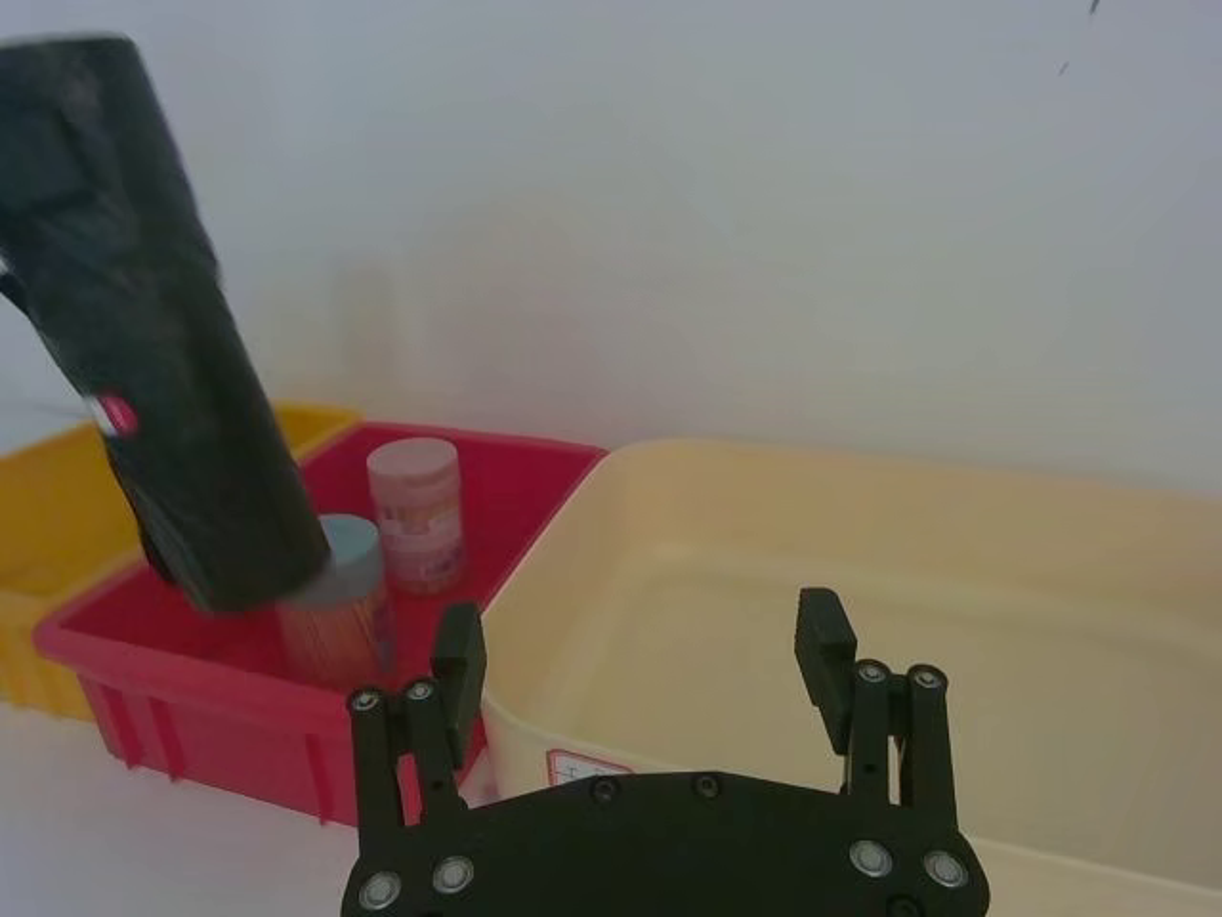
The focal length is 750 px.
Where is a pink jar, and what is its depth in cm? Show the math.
Position in the image: (417, 507)
Edges: (409, 437), (429, 593)
Apparent size = sqrt((429 - 409)^2 + (593 - 437)^2) = 157 px
True size ≈ 8.8 cm
Depth = focal length * true size / apparent size = 750 * 8.8 / 157 = 42.0 cm
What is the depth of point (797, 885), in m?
0.10
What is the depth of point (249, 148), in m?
0.51
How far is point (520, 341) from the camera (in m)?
0.50
